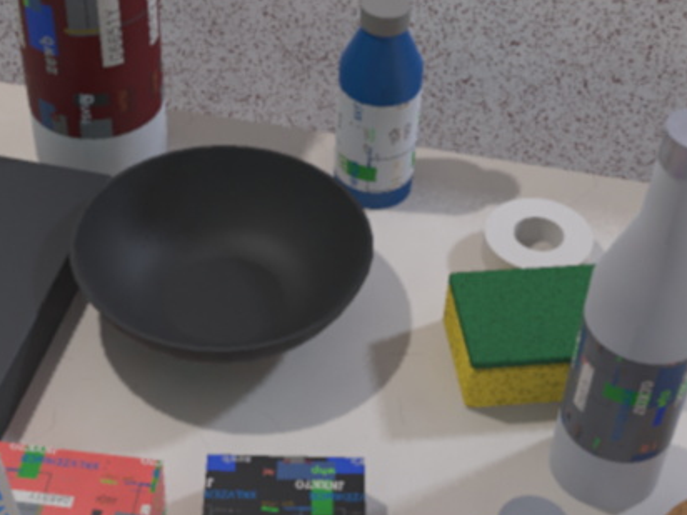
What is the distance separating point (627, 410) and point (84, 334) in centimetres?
32.0

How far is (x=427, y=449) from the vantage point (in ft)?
2.428

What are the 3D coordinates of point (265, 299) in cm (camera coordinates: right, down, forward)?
(-4.7, 2.5, 81.3)

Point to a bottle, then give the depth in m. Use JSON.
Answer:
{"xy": [644, 324], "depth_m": 0.622}

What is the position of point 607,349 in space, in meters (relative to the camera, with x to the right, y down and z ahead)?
(0.125, 0.044, 0.643)

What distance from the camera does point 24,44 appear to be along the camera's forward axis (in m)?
0.833

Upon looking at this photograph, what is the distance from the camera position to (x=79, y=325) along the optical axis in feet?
2.613

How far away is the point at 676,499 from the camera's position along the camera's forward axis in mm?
723

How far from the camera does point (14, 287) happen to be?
76.6 cm

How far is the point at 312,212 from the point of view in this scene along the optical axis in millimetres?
834

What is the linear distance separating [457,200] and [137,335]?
0.865 feet

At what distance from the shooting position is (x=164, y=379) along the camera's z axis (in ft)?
2.523

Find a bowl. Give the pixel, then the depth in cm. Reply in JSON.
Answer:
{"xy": [220, 252], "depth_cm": 84.1}

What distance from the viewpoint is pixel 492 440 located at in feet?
2.449
